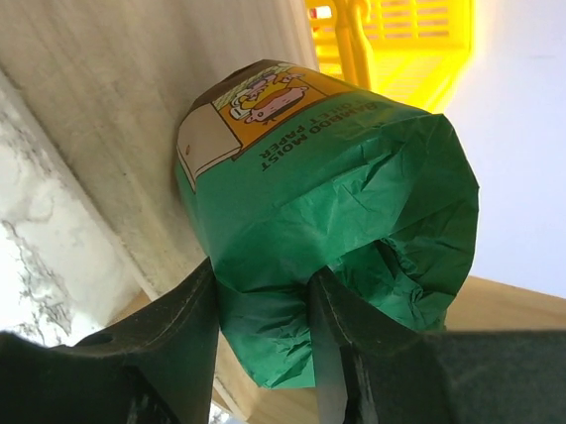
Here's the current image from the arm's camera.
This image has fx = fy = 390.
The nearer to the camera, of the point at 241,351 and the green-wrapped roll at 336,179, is the green-wrapped roll at 336,179.
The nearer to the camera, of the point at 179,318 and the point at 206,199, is the point at 179,318.
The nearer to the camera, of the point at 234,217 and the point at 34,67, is the point at 234,217.
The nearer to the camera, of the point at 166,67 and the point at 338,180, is the point at 338,180.
